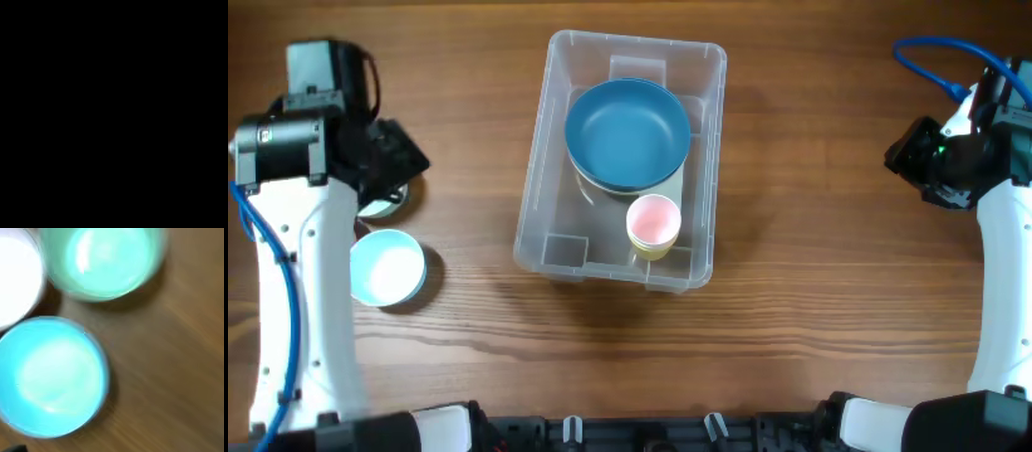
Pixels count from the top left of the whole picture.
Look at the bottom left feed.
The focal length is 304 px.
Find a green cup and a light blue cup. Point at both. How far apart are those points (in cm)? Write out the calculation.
Green cup: at (104, 242), depth ≈ 34.2 cm
Light blue cup: at (46, 375), depth ≈ 34.5 cm
Difference in the image plane ≈ 16.4 cm
Depth difference = 34.5 - 34.2 = 0.3 cm
Total distance = √(difference in the image plane² + depth difference²) = √(16.4² + 0.3²) = 16.4 cm
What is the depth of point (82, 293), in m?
0.336
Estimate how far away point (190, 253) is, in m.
0.345
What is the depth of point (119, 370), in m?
0.348
